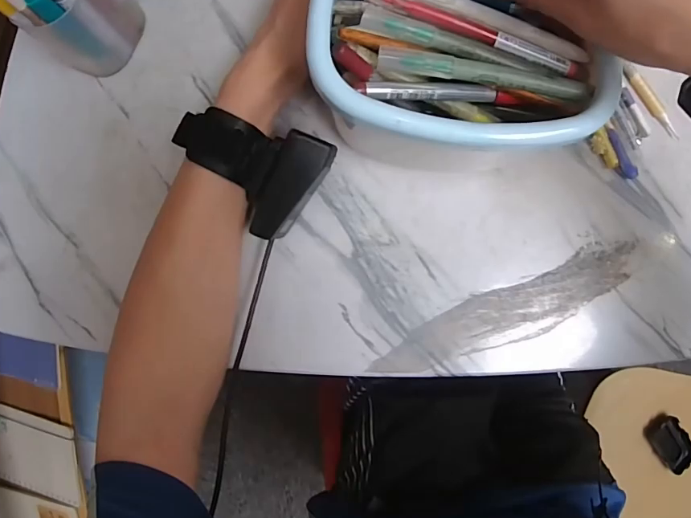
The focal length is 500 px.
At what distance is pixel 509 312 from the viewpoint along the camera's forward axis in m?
0.331

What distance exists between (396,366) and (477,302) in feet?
0.234

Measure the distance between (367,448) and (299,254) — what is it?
0.769 ft

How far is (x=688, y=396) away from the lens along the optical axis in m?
0.602

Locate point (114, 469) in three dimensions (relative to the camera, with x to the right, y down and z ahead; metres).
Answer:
(-0.144, 0.130, 0.260)

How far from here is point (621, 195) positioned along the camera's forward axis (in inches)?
12.89

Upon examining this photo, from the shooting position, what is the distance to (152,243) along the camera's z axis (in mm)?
289

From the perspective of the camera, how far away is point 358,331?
1.091ft

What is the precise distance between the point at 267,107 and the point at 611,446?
2.097 feet

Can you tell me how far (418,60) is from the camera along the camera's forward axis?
0.228 metres

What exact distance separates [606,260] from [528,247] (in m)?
0.065

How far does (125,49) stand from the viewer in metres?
0.326

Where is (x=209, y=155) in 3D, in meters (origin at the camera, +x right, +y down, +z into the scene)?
(-0.081, -0.059, 0.279)

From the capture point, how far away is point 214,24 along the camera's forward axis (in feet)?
1.112

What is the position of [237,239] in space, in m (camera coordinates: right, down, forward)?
(-0.068, -0.011, 0.308)

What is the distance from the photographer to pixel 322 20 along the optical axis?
217 mm
